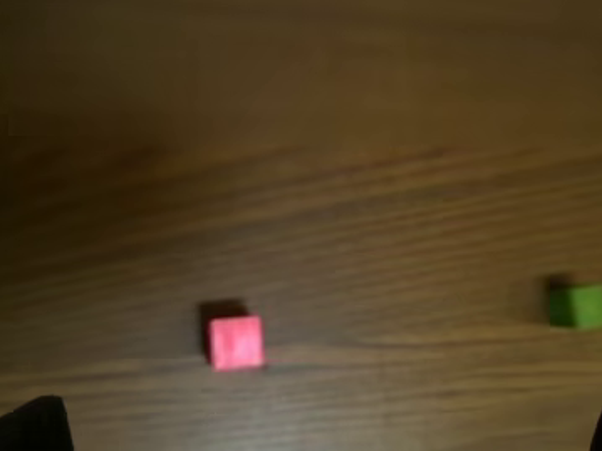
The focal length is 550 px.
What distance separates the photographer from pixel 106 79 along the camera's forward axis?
316mm

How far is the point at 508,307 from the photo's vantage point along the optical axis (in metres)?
0.360

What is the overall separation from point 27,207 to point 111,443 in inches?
5.20

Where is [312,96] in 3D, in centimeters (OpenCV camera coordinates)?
(0.8, -8.2, 34.8)

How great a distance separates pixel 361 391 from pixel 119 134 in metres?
0.205

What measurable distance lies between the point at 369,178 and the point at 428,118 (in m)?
0.064

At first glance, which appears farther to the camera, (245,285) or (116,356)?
(245,285)

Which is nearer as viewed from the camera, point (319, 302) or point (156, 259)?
point (156, 259)

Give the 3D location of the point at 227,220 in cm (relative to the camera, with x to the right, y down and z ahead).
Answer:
(-4.3, -0.3, 32.1)

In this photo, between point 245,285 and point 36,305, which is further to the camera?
point 245,285

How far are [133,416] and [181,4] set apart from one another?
0.241m

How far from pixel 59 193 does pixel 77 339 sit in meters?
0.079

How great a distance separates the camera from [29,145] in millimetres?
299

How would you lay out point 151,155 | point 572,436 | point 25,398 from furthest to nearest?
1. point 572,436
2. point 151,155
3. point 25,398

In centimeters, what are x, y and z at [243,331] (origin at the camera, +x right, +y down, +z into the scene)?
(-3.0, 5.6, 29.1)

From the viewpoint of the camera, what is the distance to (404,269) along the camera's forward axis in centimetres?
34.5

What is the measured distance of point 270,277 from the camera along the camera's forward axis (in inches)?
12.67

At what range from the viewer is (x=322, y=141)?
0.345 metres

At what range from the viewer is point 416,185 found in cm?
35.8

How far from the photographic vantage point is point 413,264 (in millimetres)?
347

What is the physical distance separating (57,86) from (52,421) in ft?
0.841

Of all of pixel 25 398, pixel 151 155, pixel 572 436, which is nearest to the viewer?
pixel 25 398

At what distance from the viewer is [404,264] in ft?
1.135
